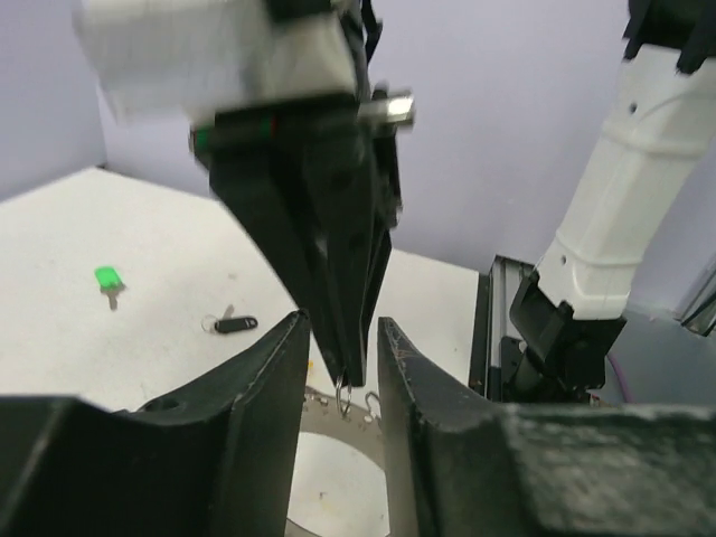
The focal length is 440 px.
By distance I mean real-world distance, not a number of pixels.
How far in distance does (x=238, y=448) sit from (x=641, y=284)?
74.3 cm

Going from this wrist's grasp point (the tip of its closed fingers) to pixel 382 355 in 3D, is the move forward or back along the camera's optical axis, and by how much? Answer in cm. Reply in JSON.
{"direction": "back", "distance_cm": 4.1}

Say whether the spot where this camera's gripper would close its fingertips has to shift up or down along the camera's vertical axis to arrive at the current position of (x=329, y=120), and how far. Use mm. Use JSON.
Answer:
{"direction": "up", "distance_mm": 66}

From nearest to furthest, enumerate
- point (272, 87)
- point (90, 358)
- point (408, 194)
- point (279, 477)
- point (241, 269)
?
point (279, 477)
point (272, 87)
point (90, 358)
point (241, 269)
point (408, 194)

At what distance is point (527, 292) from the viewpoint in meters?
0.405

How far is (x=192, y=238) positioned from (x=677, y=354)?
2.247 feet

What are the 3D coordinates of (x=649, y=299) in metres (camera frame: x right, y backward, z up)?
(0.448, -0.664, -0.039)

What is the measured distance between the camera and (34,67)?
0.644 m

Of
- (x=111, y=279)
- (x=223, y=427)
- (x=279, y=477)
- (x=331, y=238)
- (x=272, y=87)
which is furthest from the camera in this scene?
(x=111, y=279)

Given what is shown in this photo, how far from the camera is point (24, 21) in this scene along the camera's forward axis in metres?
0.612

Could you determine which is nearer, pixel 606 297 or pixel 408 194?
pixel 606 297

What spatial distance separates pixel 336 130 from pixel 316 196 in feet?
0.077

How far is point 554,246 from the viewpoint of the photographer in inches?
14.65

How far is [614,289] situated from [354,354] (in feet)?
0.838

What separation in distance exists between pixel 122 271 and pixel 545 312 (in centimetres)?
49.0

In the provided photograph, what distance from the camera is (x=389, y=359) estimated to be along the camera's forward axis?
4.01 inches

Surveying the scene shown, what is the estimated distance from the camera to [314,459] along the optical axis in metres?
0.376

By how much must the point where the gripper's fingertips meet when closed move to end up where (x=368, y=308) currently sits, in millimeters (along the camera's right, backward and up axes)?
(11, -60, 1)

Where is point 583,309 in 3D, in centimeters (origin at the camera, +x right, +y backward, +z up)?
(18.3, -35.1, -2.9)

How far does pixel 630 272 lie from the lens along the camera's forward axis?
344mm

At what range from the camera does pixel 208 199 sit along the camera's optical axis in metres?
0.745

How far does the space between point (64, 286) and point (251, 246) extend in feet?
0.777

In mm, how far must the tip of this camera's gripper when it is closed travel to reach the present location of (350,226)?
37

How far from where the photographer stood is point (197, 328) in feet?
1.597

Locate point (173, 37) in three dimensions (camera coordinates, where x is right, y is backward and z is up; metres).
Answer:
(-0.039, -0.092, 0.050)

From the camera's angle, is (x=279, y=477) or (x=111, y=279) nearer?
(x=279, y=477)

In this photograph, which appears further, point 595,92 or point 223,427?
point 595,92
